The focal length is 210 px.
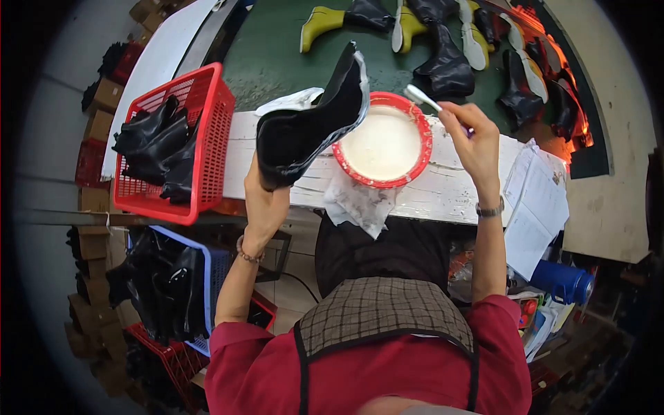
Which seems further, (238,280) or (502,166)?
(502,166)

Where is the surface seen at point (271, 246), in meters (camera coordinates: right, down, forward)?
(-0.402, 0.269, 1.219)

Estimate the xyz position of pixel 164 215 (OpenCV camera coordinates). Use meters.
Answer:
(-0.381, 0.029, 0.350)

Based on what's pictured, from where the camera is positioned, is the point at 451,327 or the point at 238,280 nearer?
the point at 451,327

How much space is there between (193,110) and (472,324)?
853mm

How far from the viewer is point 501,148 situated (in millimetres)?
421

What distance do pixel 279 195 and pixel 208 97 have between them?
29.2cm

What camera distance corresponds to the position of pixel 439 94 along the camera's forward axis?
1.394 feet

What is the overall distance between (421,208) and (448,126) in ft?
0.726

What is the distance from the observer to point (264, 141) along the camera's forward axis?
20.4 cm

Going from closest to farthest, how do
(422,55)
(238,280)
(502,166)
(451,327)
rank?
(451,327), (238,280), (502,166), (422,55)

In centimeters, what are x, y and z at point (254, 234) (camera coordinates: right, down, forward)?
(-11.8, 4.6, 28.1)

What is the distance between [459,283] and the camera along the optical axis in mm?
604

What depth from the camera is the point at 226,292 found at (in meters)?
0.303

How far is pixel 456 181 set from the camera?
0.432 m

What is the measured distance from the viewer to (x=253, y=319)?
108.2 cm

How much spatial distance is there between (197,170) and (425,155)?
1.454 ft

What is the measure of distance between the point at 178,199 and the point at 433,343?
0.576m

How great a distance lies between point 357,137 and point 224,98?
1.142 ft

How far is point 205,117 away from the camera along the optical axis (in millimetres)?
346

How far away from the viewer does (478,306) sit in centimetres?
26.0

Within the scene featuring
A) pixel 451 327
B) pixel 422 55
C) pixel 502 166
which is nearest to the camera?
pixel 451 327
